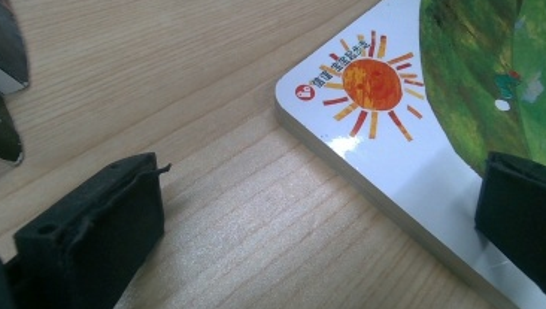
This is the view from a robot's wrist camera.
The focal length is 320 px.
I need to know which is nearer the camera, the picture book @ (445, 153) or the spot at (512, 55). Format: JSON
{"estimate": "picture book @ (445, 153)"}

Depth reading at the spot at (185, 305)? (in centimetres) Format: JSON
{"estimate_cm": 9.1}

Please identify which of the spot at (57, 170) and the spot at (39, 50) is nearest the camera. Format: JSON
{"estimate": "spot at (57, 170)"}

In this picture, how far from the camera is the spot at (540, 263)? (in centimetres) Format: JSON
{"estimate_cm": 6.8}

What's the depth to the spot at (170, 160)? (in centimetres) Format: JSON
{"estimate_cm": 10.9}

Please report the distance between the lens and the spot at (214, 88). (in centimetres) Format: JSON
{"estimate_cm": 12.4}

